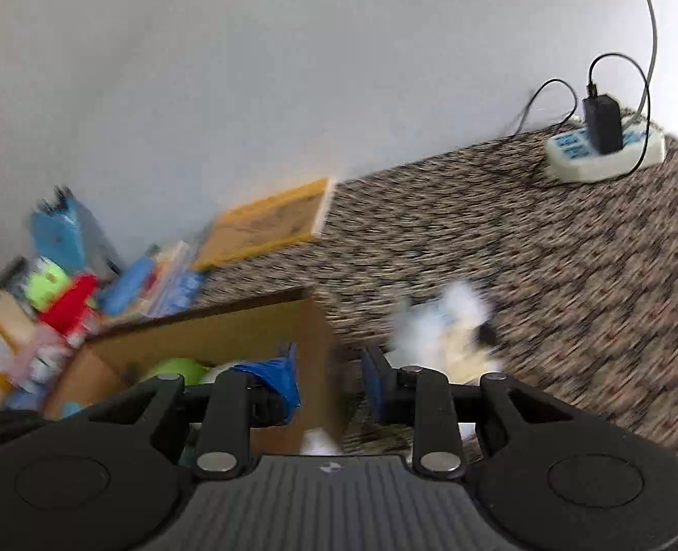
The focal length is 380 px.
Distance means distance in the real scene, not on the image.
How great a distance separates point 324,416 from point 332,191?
485mm

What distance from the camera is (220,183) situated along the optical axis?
739 mm

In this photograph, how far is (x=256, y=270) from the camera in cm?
56.9

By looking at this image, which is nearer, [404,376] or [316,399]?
[404,376]

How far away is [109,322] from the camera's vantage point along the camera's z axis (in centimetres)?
65.0

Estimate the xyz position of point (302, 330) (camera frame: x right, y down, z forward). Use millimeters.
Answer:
(-25, 38, 261)

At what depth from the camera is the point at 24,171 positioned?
30.87 inches

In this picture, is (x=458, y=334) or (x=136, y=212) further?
(x=136, y=212)

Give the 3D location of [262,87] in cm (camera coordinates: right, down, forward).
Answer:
(-13.2, -32.6, 59.6)

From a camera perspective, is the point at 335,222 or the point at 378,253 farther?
the point at 335,222

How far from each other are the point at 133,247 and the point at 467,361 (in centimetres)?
91.3

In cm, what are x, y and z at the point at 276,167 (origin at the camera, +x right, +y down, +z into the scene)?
(-11.8, -20.4, 69.6)

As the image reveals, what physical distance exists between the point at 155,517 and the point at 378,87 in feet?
2.08

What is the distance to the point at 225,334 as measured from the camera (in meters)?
0.33

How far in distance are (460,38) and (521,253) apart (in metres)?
0.37

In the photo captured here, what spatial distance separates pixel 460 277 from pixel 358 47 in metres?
0.40

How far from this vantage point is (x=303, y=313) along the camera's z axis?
10.62 inches

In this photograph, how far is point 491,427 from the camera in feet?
0.24

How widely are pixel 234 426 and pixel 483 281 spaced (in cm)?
34.2

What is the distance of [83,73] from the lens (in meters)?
0.60

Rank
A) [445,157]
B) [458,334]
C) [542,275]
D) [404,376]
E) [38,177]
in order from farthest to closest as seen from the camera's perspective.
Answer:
1. [38,177]
2. [445,157]
3. [542,275]
4. [458,334]
5. [404,376]

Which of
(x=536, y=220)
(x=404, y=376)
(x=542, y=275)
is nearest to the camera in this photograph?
(x=404, y=376)

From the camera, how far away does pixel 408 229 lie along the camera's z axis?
1.604 feet
